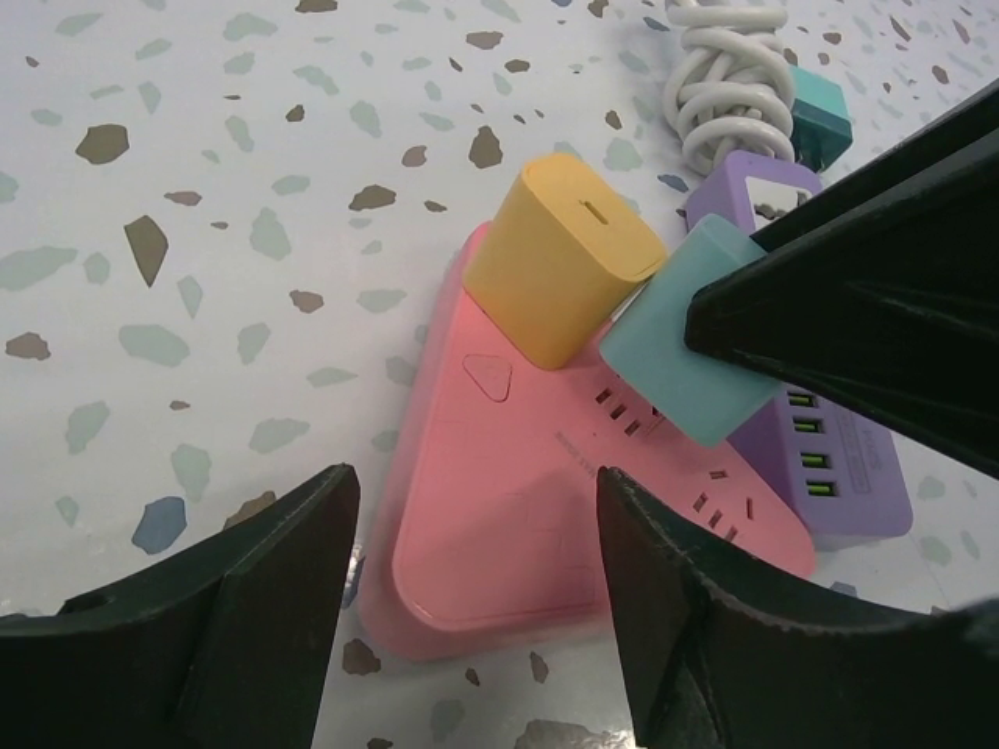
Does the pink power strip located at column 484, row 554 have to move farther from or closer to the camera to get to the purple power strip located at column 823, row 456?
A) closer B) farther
B)
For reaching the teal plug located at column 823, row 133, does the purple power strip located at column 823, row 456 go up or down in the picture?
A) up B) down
A)
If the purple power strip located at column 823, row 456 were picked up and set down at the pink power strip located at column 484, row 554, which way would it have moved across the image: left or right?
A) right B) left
B)
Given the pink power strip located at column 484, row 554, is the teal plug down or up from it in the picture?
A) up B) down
A)
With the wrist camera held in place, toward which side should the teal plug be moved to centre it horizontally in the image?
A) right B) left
B)
